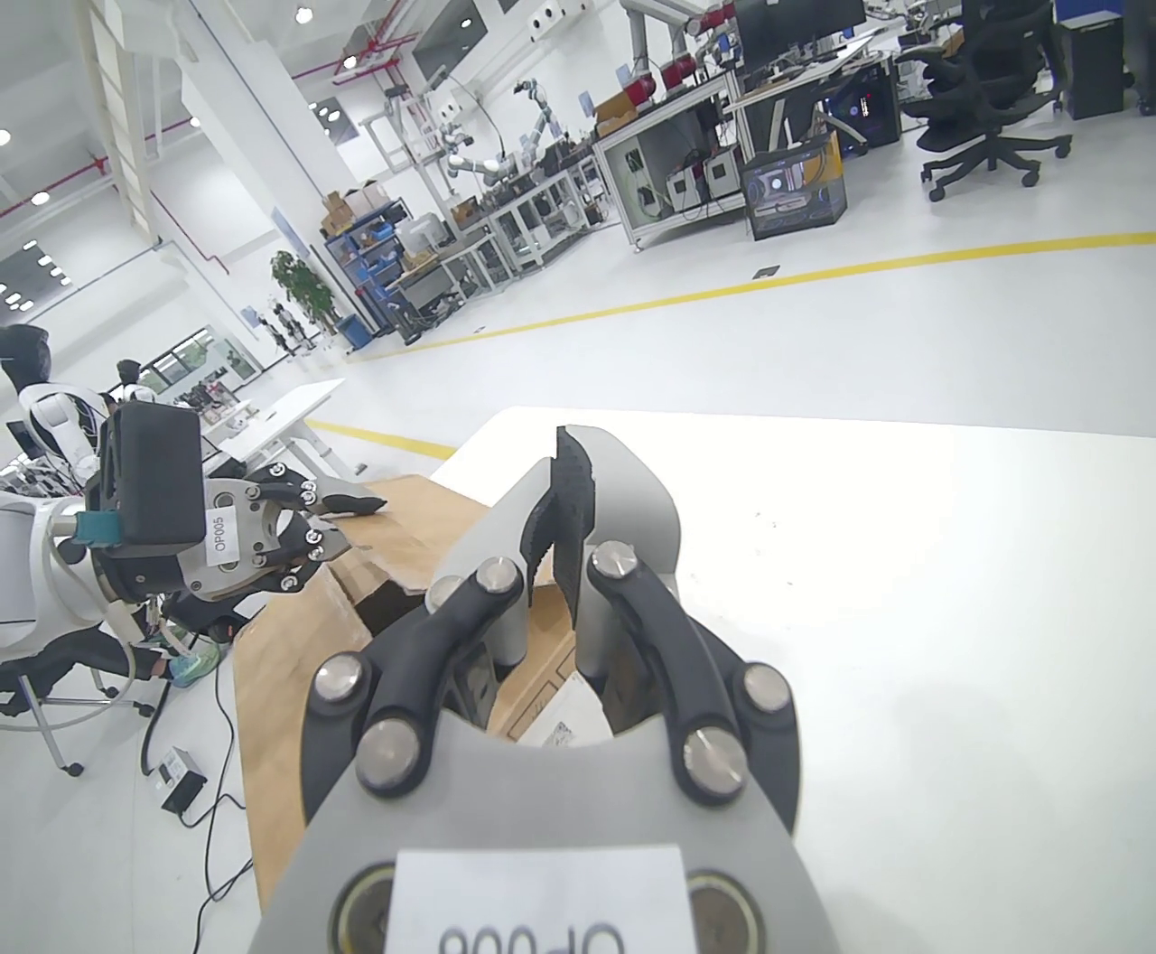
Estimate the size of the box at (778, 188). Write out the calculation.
True span ≈ 53.0 cm
Edge pixels: (745, 196), (841, 175)
Span in pixels = √((841 − 745)² + (196 − 175)²) = 98 px
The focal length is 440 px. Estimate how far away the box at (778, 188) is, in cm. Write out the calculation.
Distance = focal length × true span / span in pixels = 440 × 53.0 / 98 = 238.0 cm
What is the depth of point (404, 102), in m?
4.872
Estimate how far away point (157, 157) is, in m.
5.067
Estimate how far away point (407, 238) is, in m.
5.204
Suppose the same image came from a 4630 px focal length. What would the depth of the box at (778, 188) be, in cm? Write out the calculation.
Distance = focal length × true span / span in pixels = 4630 × 53.0 / 98 = 2504.0 cm
